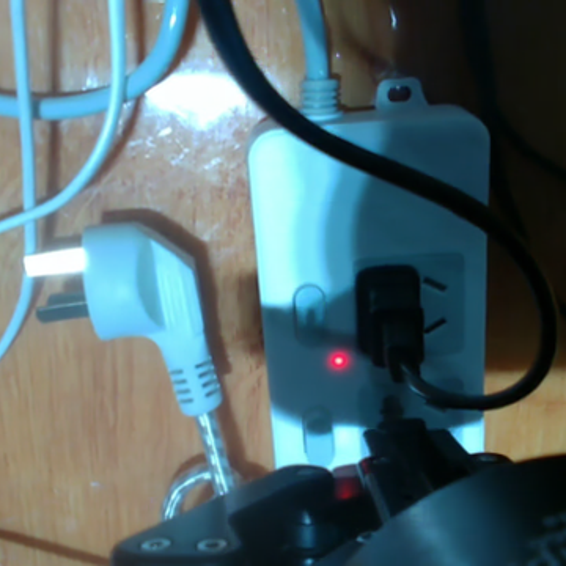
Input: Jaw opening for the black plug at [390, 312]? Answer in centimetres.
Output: around 2.0 cm
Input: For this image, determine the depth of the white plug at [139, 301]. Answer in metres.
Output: around 0.213 m
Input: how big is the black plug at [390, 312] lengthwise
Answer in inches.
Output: around 1.3 in
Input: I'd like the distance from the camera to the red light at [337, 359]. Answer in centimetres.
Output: around 22.3 cm
